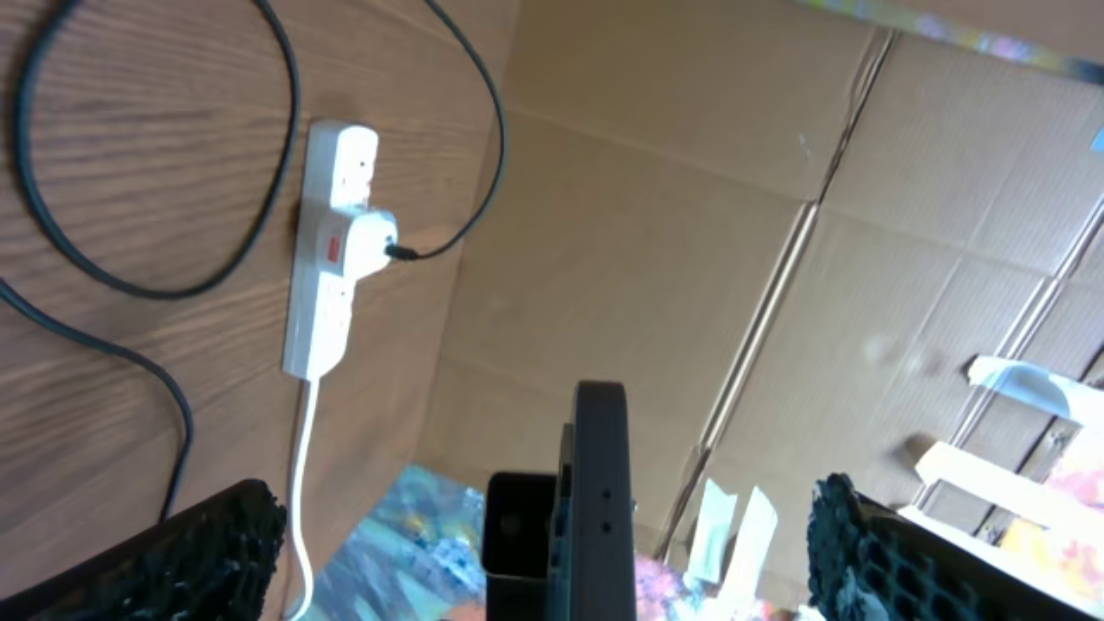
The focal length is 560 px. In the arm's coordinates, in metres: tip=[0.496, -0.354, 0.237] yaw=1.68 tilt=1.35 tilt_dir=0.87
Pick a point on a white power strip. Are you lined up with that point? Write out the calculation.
White power strip: pixel (347, 235)
Spot straight below the gripper: left of the image
Gap right in the image ≈ 0.124 m
Gap up in the image ≈ -0.251 m
Image right, in the arm's axes = (cos(yaw), sin(yaw)) = (cos(1.68), sin(1.68)) = (-0.109, 0.994)
Image up, in the arm's axes = (-sin(yaw), cos(yaw)) = (-0.994, -0.109)
Move = gap right × image right + gap up × image up = 0.124 × (-0.109, 0.994) + (-0.251) × (-0.994, -0.109) = (0.236, 0.151) m
Goal = tip + move = (0.496, -0.354) + (0.236, 0.151) = (0.732, -0.203) m
Distance to move = √(0.236² + 0.151²) = 0.280 m
Lined up (within 0.02 m)? 0.280 ≥ 0.02, so no
